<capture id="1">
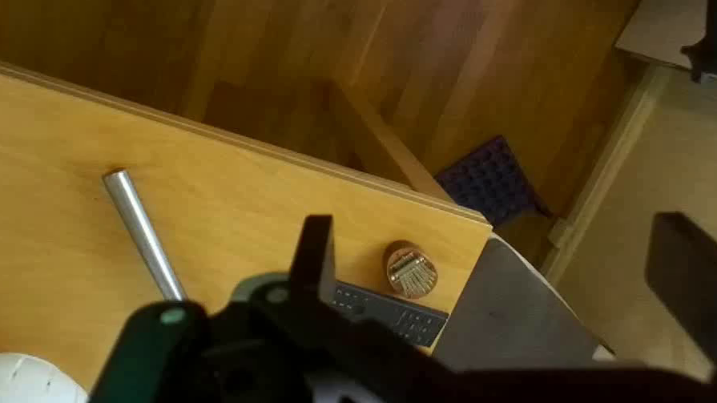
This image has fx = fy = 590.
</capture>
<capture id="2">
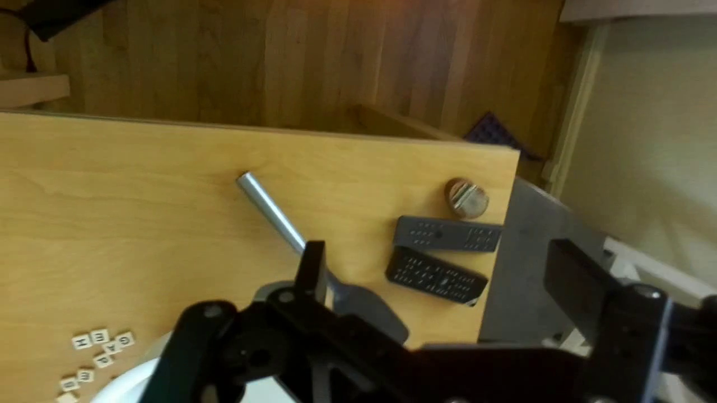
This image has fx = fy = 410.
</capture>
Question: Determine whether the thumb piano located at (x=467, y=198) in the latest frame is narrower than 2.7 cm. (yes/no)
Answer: No

